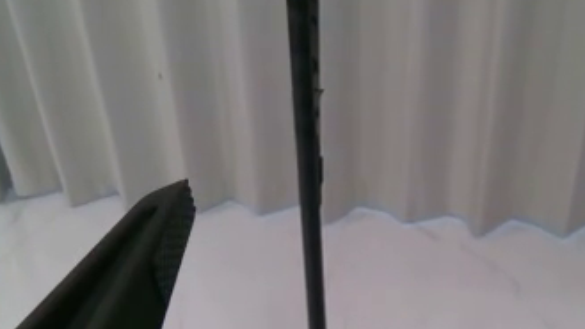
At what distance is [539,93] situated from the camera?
4.396ft

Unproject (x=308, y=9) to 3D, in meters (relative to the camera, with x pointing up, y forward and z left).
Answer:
(0.141, 0.544, -0.017)

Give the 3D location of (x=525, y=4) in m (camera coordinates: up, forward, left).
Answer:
(0.357, 1.256, -0.521)

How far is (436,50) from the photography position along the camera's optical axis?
1342 mm

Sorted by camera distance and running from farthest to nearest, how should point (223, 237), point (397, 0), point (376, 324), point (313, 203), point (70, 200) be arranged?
point (70, 200)
point (223, 237)
point (397, 0)
point (376, 324)
point (313, 203)

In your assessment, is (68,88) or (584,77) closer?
(584,77)

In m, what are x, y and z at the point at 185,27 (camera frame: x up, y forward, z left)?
(0.320, 1.440, 0.244)

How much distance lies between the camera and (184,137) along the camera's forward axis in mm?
1544

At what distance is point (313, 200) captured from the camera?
68.6 centimetres

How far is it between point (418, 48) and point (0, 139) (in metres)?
1.14

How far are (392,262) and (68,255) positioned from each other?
0.79 meters

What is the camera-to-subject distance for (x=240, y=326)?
46.87 inches

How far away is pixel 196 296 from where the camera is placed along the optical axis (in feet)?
4.25

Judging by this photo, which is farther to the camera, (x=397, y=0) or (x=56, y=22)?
(x=56, y=22)

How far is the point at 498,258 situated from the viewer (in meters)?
1.35

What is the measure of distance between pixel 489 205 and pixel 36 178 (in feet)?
4.14

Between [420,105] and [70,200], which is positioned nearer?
[420,105]

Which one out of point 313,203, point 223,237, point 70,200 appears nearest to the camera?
point 313,203

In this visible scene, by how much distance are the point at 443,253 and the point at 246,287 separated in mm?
488

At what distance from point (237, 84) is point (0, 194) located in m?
0.78

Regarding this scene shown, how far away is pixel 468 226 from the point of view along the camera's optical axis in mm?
1474

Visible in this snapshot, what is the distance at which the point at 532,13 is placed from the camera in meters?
1.27

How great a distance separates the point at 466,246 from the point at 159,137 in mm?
859
